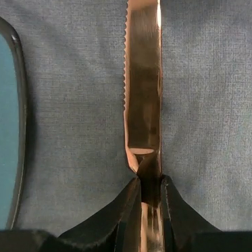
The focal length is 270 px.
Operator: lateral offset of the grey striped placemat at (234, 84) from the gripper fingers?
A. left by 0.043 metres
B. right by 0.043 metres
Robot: B. right by 0.043 metres
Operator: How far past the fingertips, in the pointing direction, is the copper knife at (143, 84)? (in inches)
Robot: 0.9 inches
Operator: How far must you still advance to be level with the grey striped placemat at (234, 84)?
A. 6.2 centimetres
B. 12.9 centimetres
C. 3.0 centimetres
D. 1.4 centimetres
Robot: C. 3.0 centimetres
